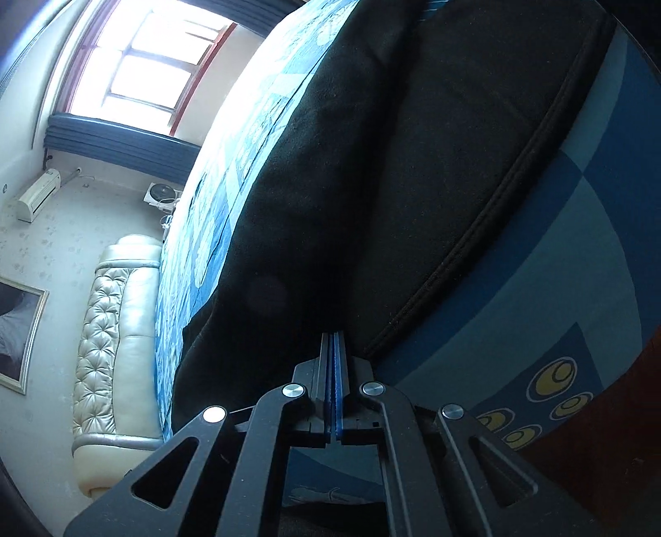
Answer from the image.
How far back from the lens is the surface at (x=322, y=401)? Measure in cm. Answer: Somewhere near 7.6cm.
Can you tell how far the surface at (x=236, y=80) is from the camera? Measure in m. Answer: Looks like 2.087m.
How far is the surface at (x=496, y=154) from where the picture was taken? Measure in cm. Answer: The depth is 7.6cm.
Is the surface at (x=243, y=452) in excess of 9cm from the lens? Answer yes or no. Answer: no
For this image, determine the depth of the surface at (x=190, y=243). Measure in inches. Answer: I'd say 24.1in.
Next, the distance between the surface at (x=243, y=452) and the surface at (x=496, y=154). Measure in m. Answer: Close to 0.129m.
